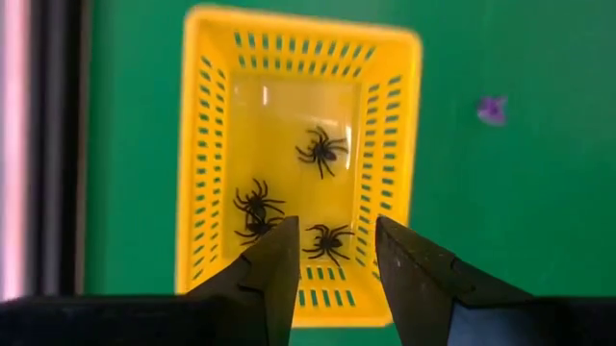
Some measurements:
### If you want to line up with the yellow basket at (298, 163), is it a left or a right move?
left

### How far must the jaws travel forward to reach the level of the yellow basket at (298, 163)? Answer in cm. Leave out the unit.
9.8

